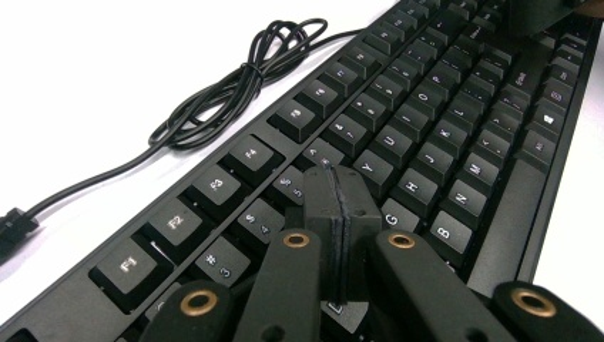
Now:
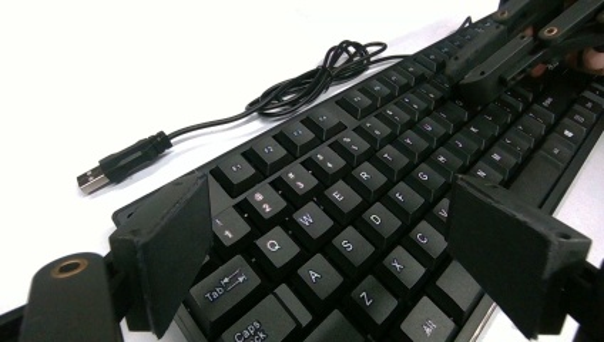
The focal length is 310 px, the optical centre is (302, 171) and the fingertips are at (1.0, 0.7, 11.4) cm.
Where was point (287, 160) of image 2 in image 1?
[202, 233]
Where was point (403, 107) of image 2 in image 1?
[356, 115]
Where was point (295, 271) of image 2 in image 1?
out of view
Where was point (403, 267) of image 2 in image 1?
out of view
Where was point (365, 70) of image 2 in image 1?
[304, 58]
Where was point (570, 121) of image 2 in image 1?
[548, 102]
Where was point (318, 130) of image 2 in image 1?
[245, 173]
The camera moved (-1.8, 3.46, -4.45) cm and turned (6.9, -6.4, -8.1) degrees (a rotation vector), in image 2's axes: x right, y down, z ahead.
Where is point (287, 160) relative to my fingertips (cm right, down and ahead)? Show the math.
In image 1: (202, 233)
Lens distortion: small
Corrected for the turn = (202, 233) rotated by (-6.9, 6.4, 8.1) degrees = (226, 258)
Shift in y = 258 − 160 = 98 px
Pixels from centre = 258 − 171 = 87 px
Depth = (focal length × move down − pixels from centre × move ahead) ÷ shift = (310 × 3.46 − 87 × (-4.45)) ÷ 98 = (1072.6 − (-387.15)) ÷ 98 = 1459.75 ÷ 98 = 14.9 cm
Right of the camera = (x − centre x) × depth ÷ focal length = (287 − 302) × 14.9 ÷ 310 = -0.7 cm
Down from the camera = (y − centre y) × depth ÷ focal length = (160 − 171) × 14.9 ÷ 310 = -0.5 cm
Offset = (right, down, depth) − fingertips = (-0.7, -0.5, 14.9) − (1.0, 0.7, 11.4) = (-1.7, -1.2, 3.5) cm
Is that point where the fingertips would close? no
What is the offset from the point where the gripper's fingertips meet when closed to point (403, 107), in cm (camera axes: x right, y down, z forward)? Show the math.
In image 1: (356, 115)
Lens distortion: small
Corrected for the turn = (356, 115) rotated by (-6.9, 6.4, 8.1) degrees = (396, 163)
Shift in y = 163 − 107 = 56 px
Pixels from centre = 163 − 171 = -8 px
Depth = (focal length × move down − pixels from centre × move ahead) ÷ shift = (310 × 3.46 − (-8) × (-4.45)) ÷ 56 = (1072.6 − 35.6) ÷ 56 = 1037 ÷ 56 = 18.5 cm
Right of the camera = (x − centre x) × depth ÷ focal length = (403 − 302) × 18.5 ÷ 310 = 6.0 cm
Down from the camera = (y − centre y) × depth ÷ focal length = (107 − 171) × 18.5 ÷ 310 = -3.8 cm
Offset = (right, down, depth) − fingertips = (6.0, -3.8, 18.5) − (1.0, 0.7, 11.4) = (5.0, -4.5, 7.1) cm
Is that point where the fingertips would close? no
